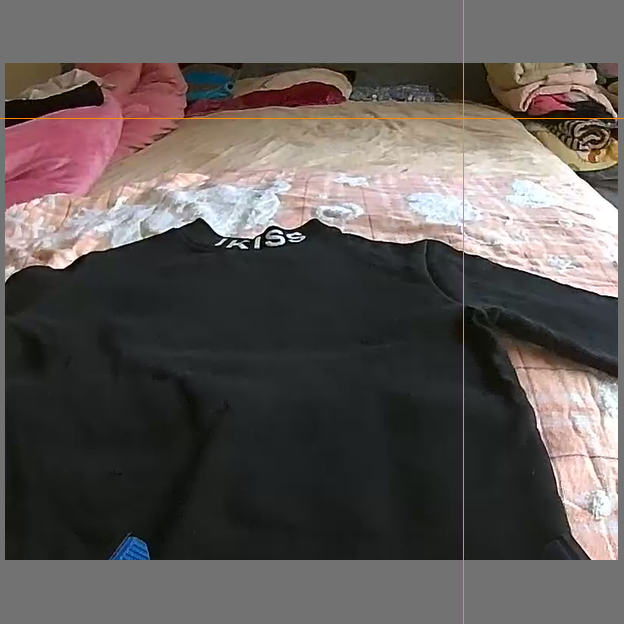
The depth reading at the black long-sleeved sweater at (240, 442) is 0.25 m.
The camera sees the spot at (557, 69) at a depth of 1.38 m.
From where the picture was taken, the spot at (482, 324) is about 0.31 m away.
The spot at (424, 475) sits 0.23 m from the camera.
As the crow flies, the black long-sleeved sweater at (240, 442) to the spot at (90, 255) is 0.34 m.
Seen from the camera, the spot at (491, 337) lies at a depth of 0.30 m.
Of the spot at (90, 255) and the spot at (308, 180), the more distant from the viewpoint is the spot at (308, 180).
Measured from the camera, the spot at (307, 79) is 1.79 m away.
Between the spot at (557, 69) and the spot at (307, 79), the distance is 0.94 m.
